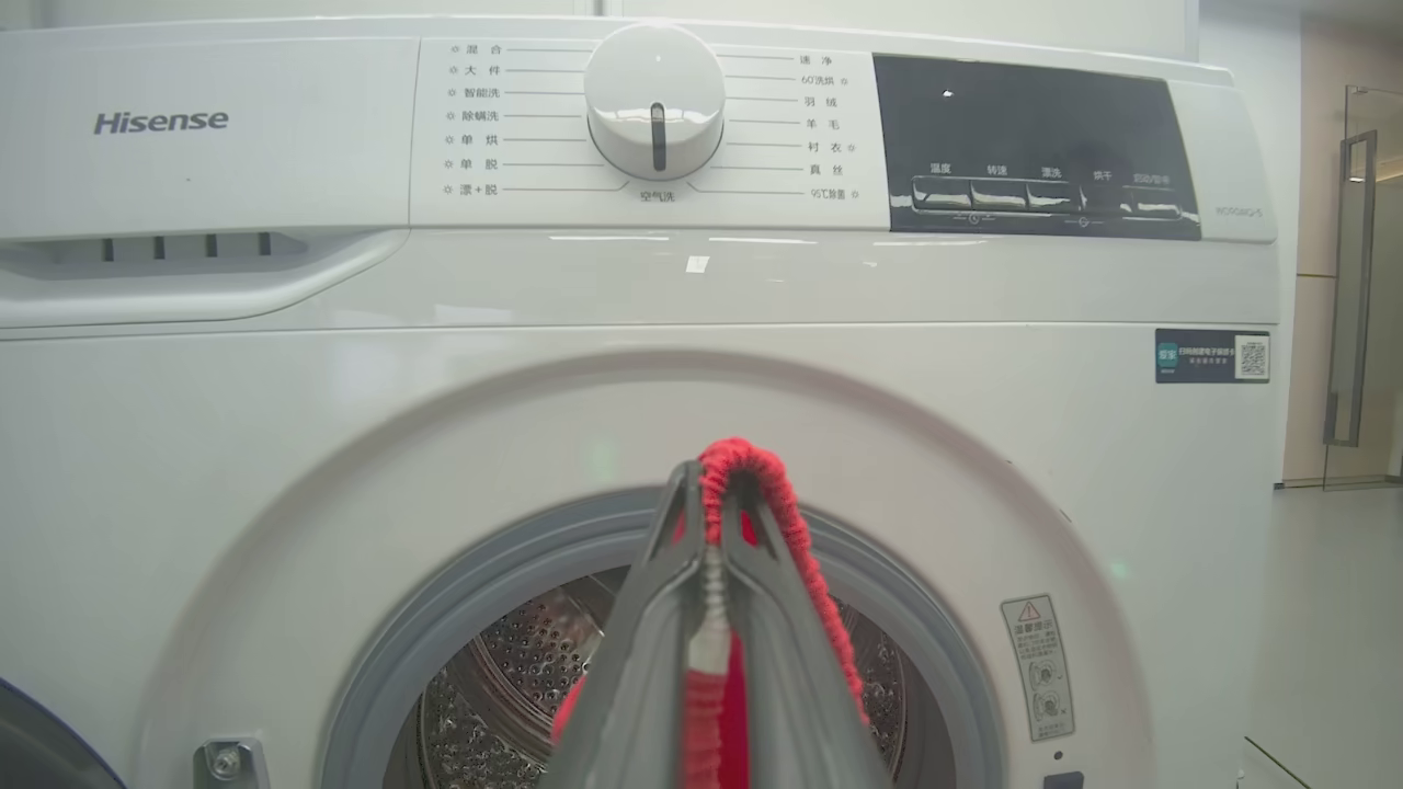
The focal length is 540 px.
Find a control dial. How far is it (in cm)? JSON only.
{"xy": [656, 100], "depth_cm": 19.0}
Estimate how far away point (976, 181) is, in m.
0.223
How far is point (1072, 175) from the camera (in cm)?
22.8
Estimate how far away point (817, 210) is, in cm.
21.5
